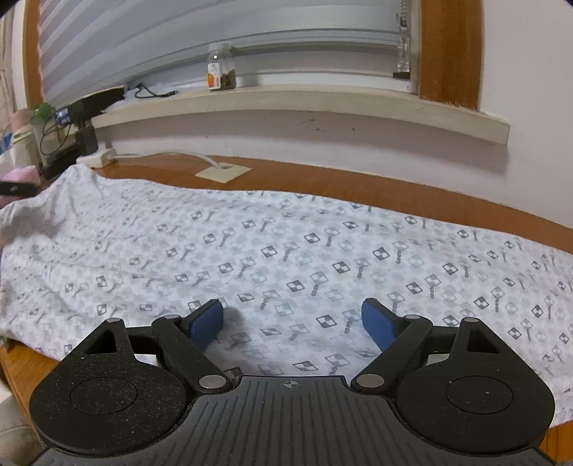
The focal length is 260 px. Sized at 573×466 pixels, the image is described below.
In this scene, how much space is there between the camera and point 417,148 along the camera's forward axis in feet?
0.923

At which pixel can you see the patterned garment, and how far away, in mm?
(287,251), 189 mm

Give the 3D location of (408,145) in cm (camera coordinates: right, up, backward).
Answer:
(13.9, 11.3, -28.5)

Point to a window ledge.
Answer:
(322, 104)

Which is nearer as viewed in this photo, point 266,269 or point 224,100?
point 266,269

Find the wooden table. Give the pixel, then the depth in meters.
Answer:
(358, 190), 0.297 meters

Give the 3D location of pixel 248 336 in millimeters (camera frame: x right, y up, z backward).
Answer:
(-24, -52, -135)

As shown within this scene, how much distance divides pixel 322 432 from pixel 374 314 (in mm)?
78

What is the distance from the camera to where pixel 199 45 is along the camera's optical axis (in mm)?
344

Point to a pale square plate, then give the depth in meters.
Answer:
(222,172), 0.358 meters

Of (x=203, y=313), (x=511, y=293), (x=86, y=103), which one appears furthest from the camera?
(x=86, y=103)

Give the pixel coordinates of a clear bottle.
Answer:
(222, 66)

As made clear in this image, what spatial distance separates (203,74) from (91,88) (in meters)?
0.405

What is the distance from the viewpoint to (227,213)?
225mm

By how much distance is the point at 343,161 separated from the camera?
1.072 feet

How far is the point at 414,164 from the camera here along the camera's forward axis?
294mm

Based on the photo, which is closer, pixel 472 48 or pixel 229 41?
pixel 472 48

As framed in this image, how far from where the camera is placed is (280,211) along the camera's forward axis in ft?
0.737

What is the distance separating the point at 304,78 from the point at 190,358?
16.29 inches

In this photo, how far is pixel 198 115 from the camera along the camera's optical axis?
14.20 inches

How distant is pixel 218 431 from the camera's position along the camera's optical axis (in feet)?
0.129

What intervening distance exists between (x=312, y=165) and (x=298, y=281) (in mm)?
218
